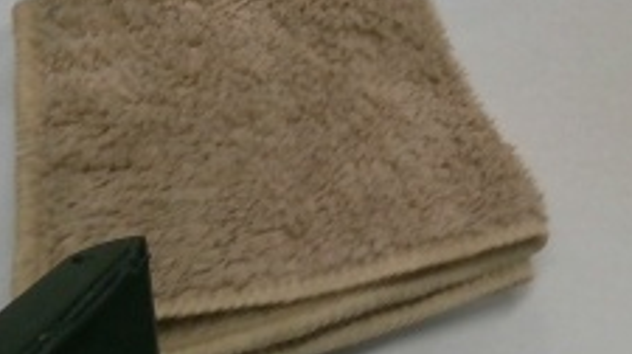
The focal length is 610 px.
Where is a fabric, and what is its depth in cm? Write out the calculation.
Position in the image: (257, 127)
Endpoints: (17, 200), (508, 147)
Size in pixels = √((508 − 17)² + (200 − 147)²) = 494 px
Physical size ≈ 12.8 cm
Depth = focal length × physical size ÷ size in pixels = 610 × 12.8 ÷ 494 = 15.8 cm
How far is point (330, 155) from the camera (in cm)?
16.4
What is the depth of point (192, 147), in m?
0.160
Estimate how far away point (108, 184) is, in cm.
15.1
